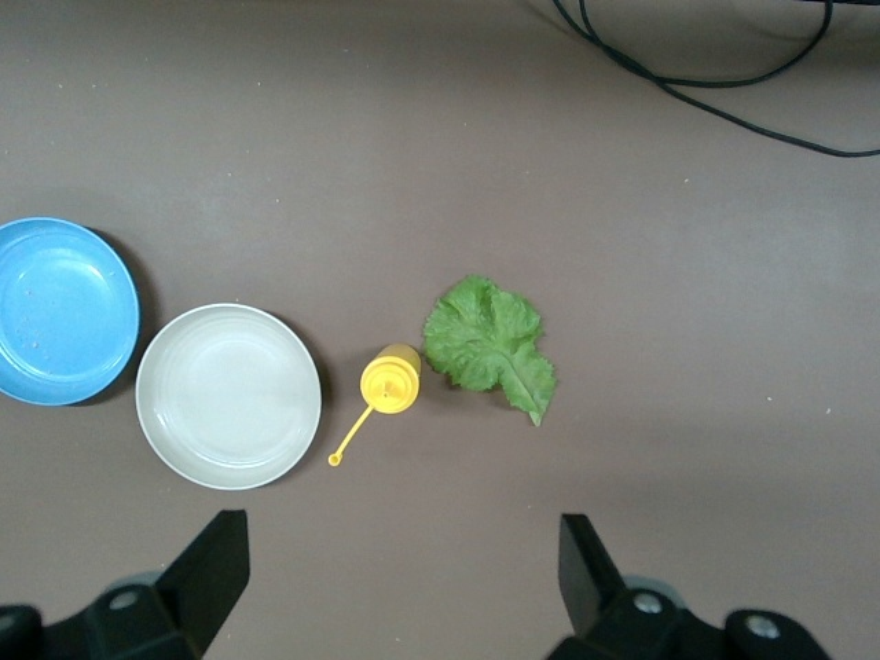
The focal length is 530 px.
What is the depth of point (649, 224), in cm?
56.0
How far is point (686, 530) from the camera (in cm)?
58.2
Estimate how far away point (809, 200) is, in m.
0.56
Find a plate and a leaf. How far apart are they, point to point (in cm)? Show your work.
Plate: pixel (227, 395), depth ≈ 57.5 cm
Leaf: pixel (484, 329), depth ≈ 55.9 cm
Offset in the image plane ≈ 28.6 cm
Depth offset = 57.5 - 55.9 = 1.6 cm
Distance = sqrt(offset in the image plane^2 + depth offset^2) = sqrt(28.6^2 + 1.6^2) = 28.6 cm
